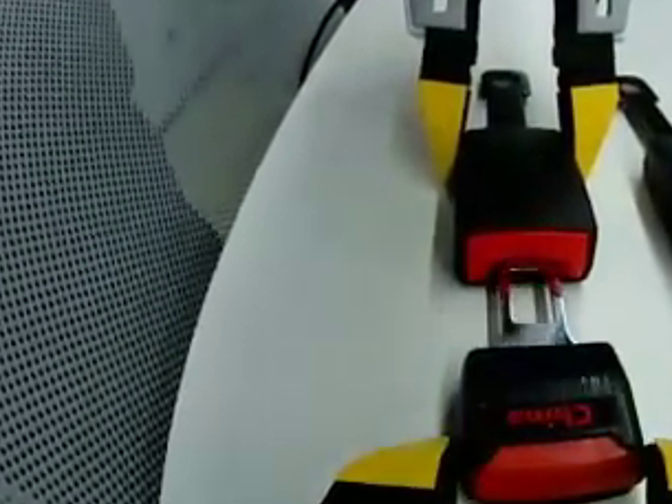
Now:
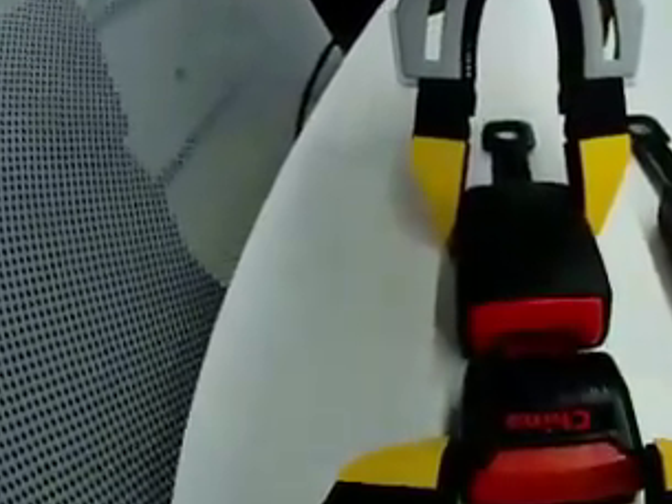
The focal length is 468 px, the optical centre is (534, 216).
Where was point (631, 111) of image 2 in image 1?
[620, 69]
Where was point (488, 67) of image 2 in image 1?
[488, 23]
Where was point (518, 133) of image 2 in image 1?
[514, 82]
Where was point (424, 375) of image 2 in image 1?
[420, 308]
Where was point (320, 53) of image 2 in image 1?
[327, 7]
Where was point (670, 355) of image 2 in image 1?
[651, 291]
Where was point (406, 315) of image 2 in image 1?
[404, 246]
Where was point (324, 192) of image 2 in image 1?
[328, 135]
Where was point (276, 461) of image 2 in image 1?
[277, 381]
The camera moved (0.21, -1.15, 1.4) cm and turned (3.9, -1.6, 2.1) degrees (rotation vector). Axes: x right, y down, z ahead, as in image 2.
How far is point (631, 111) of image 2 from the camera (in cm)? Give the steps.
Same point in image 1: (620, 69)
Lens distortion: too large to triangulate
Depth by eye ≈ 29.4 cm
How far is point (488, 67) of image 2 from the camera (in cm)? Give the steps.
Same point in image 1: (488, 23)
Lens distortion: too large to triangulate
Depth by eye ≈ 33.7 cm
